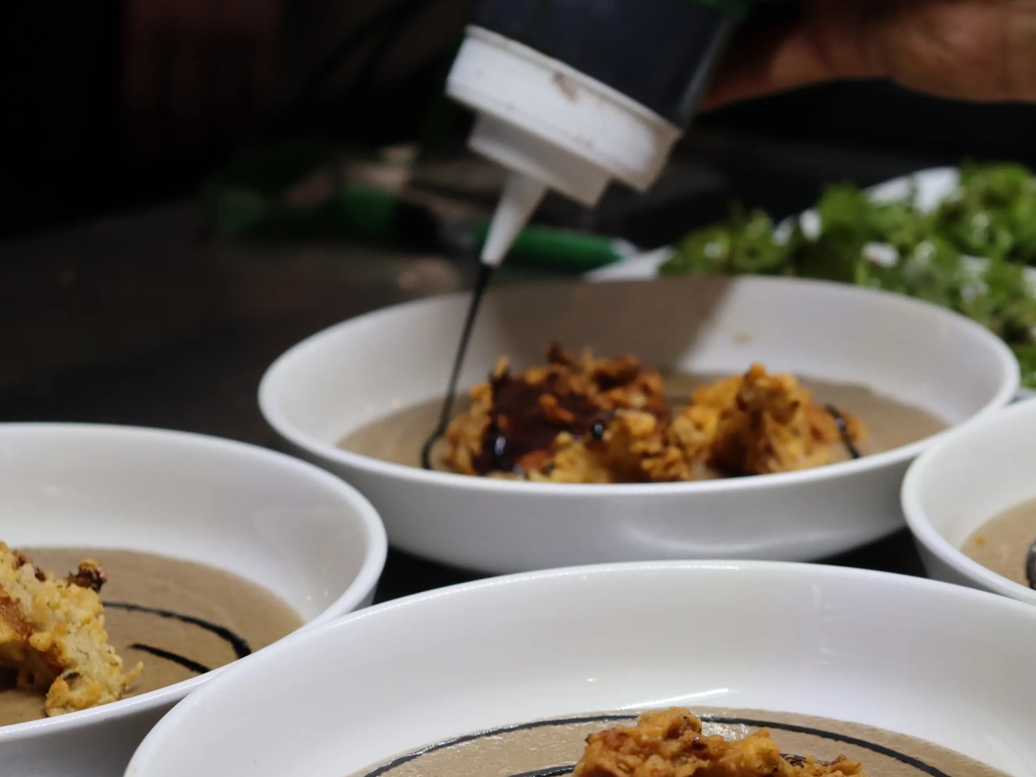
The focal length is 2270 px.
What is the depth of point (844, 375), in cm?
73.6
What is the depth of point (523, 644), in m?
0.525
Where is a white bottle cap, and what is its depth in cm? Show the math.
Location: (556, 119)
Edges: (453, 67), (659, 172)
Span in pixels = √((659 − 453)² + (172 − 67)²) = 231 px
Actual span ≈ 6.4 cm
Depth = focal length × actual span / span in pixels = 2270 × 6.4 / 231 = 62.9 cm
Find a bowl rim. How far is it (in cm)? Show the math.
Location: (676, 486)
Edges: (271, 424), (1018, 387)
Span in pixels = √((1018 − 271)² + (424 − 387)²) = 748 px
Actual span ≈ 19.9 cm
Depth = focal length × actual span / span in pixels = 2270 × 19.9 / 748 = 60.4 cm
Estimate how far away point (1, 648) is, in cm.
51.6
